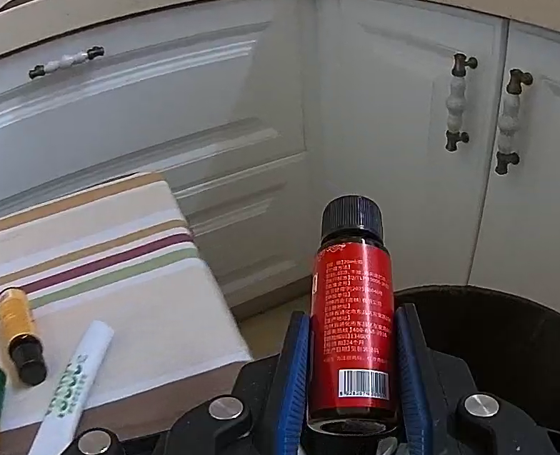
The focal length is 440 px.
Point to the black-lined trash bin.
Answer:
[559,351]

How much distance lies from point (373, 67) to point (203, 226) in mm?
435

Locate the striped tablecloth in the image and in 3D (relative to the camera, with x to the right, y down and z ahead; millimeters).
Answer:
(74, 250), at (-161, 18, 315)

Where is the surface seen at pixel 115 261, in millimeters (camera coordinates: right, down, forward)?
(-119, 24, 299)

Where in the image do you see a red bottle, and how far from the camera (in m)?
[351,328], 0.108 m

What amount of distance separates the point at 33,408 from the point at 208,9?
0.61m

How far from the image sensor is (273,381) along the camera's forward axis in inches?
3.50

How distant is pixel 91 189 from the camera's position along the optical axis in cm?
39.3

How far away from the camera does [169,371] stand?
0.22 metres

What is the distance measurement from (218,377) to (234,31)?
1.965ft

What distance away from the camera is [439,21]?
1.493 ft

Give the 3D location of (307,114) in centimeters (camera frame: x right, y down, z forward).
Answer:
(4.9, -21.2, 80.7)

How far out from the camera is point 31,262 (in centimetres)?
30.9

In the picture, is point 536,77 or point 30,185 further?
point 30,185

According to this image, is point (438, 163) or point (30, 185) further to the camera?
point (30, 185)

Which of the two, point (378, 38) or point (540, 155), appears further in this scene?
point (378, 38)

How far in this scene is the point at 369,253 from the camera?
122mm

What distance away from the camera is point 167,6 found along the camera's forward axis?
59.2 cm

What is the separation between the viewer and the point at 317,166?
34.66 inches

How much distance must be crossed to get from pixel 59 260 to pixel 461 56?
0.43 meters
